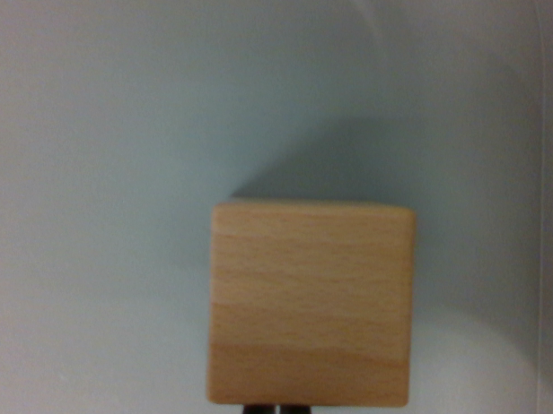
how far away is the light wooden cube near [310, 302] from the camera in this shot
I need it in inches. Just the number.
4.5
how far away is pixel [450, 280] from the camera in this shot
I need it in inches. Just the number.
6.2
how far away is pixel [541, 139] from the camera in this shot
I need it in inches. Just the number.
6.1
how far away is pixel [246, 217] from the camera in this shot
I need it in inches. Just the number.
4.5
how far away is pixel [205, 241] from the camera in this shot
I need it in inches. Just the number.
6.1
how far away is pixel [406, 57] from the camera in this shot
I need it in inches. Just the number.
6.0
